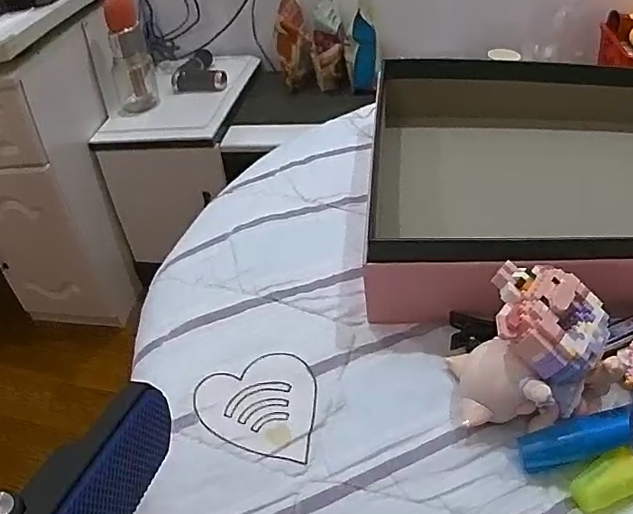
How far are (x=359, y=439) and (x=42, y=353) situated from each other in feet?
4.12

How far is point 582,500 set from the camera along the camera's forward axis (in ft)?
0.68

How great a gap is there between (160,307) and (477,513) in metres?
0.22

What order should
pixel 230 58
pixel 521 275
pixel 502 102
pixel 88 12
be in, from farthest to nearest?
pixel 230 58, pixel 88 12, pixel 502 102, pixel 521 275

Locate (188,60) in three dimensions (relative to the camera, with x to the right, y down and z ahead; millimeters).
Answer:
(-315, -461, 1251)

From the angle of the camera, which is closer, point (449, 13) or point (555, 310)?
point (555, 310)

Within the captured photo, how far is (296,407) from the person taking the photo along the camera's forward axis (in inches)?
10.75

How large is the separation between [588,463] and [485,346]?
0.252ft

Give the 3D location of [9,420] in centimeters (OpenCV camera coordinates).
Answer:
(-73.2, 38.6, 112.8)

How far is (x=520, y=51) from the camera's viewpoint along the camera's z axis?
1.21 meters

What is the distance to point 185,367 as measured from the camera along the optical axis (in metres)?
0.30

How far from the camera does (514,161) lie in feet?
1.35

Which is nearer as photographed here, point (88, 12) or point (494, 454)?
point (494, 454)

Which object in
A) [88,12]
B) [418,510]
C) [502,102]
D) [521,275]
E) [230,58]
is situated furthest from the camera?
[230,58]

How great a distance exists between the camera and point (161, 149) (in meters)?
1.10

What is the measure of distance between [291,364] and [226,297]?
6.8 cm

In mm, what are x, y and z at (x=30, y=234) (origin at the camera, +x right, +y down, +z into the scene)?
(-639, -42, 1120)

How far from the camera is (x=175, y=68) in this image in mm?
1303

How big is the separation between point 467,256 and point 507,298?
3.7cm

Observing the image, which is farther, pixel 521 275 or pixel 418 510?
pixel 521 275

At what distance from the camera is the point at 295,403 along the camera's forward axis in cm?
27.4

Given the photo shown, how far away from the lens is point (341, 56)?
117.8 centimetres

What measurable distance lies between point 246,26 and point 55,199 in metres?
0.62
